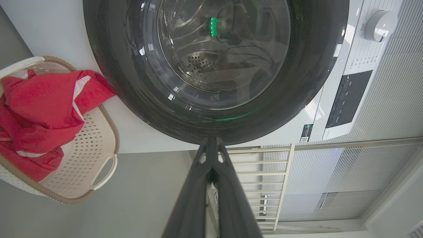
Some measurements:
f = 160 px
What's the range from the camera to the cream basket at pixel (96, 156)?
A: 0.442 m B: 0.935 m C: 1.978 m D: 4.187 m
A
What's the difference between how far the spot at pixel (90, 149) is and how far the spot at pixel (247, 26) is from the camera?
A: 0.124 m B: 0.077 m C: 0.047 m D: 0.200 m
A
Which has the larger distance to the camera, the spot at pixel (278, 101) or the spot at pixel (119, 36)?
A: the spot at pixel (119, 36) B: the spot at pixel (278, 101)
B
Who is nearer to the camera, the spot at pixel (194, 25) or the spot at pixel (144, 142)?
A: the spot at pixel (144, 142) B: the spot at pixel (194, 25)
B
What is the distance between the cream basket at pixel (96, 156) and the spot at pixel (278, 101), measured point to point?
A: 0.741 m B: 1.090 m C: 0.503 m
C
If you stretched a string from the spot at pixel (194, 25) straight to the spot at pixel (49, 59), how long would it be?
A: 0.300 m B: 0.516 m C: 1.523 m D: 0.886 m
A
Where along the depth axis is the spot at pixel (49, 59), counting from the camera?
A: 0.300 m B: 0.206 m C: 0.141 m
A
